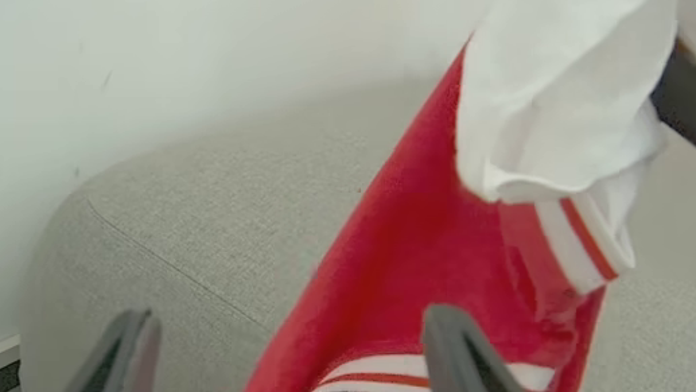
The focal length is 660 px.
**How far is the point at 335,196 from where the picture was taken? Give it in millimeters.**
It's roughly 537 millimeters from the lens.

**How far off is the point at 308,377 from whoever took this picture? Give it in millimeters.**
Roughly 238 millimeters from the viewpoint.

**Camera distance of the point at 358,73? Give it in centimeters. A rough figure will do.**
I'd estimate 110 centimeters.

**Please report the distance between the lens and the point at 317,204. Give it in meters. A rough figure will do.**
About 0.52 meters from the camera.

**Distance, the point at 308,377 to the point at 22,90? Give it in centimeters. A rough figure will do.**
Around 46 centimeters.

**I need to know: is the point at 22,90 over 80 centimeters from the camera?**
No.

